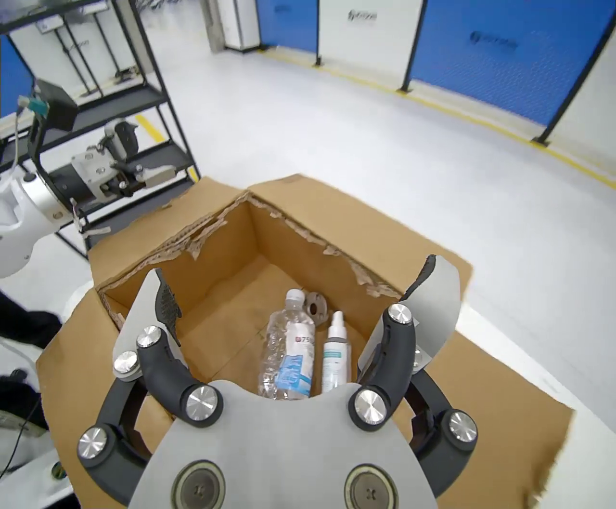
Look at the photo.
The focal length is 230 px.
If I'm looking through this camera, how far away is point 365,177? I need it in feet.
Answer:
5.3
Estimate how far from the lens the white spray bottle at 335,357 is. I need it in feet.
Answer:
1.0
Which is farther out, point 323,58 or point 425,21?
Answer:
point 323,58
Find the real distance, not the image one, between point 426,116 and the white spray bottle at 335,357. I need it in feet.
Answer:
8.4
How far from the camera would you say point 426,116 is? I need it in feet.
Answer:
6.9
